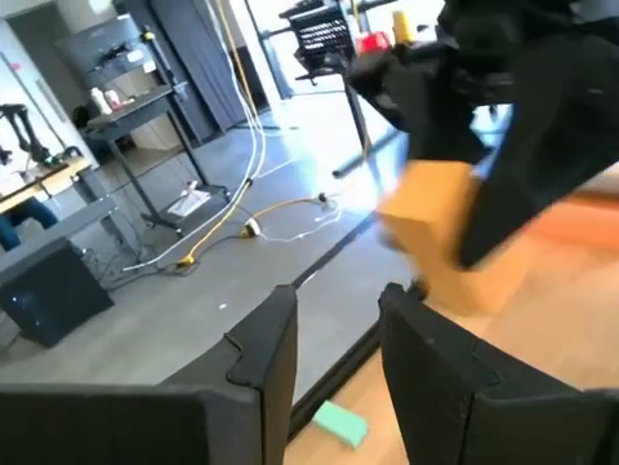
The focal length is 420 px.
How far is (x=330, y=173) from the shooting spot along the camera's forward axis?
3.424 meters

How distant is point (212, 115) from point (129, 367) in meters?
3.755

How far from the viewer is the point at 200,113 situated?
5.176 metres

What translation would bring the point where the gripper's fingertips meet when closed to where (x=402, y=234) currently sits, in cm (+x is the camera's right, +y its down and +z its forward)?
(2.9, -2.0, 5.4)

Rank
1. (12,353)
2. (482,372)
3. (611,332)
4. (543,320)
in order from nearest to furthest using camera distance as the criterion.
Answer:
(482,372)
(611,332)
(543,320)
(12,353)

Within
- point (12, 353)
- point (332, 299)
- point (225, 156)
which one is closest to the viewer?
point (332, 299)

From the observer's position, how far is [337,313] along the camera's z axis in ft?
6.516

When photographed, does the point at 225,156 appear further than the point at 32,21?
Yes

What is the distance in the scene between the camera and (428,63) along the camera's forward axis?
20.2cm

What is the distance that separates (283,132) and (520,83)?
4.982m

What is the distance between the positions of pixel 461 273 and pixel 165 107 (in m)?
3.077

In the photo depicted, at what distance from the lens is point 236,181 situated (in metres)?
3.957

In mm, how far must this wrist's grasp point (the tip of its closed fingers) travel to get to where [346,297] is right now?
1981

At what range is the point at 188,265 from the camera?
2929 millimetres

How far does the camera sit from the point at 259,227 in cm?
307.6

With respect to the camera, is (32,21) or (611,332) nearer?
(611,332)

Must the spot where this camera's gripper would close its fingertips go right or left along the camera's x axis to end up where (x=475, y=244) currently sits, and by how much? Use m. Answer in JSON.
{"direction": "right", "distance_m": 0.054}

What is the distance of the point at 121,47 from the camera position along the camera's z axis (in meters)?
2.857

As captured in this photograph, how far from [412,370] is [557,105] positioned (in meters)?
0.115

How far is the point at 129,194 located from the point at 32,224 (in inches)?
60.66

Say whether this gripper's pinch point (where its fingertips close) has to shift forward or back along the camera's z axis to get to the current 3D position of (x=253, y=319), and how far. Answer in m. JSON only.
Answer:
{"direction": "back", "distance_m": 0.025}

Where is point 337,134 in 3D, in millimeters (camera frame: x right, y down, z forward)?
(275, -982, 4245)

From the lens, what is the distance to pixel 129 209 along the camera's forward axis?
3927 mm

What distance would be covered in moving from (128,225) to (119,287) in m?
0.514

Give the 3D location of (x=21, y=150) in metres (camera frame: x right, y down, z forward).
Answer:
(-1.565, -0.444, 2.205)

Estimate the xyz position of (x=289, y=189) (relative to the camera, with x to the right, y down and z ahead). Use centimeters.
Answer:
(-16.9, -35.6, 346.6)
